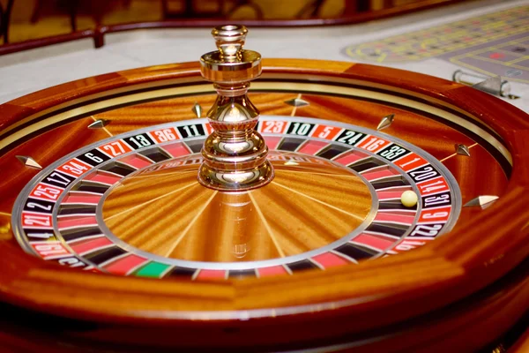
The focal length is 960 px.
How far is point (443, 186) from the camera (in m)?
1.119
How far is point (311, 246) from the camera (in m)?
1.012
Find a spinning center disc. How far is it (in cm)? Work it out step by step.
Position in the image: (242, 214)
Edges: (102, 217), (375, 204)
Size in pixels = √((375 - 102)² + (217 - 204)²) = 273 px
Physical size ≈ 31.1 cm
Depth = focal length · physical size / size in pixels = 960 · 31.1 / 273 = 109.4 cm
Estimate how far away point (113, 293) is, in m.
0.834
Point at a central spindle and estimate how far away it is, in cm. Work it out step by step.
Position in the image: (234, 117)
Edges: (228, 26), (235, 190)
Size in pixels = √((235 - 228)² + (190 - 26)²) = 164 px
Physical size ≈ 19.8 cm
Depth = focal length · physical size / size in pixels = 960 · 19.8 / 164 = 115.9 cm
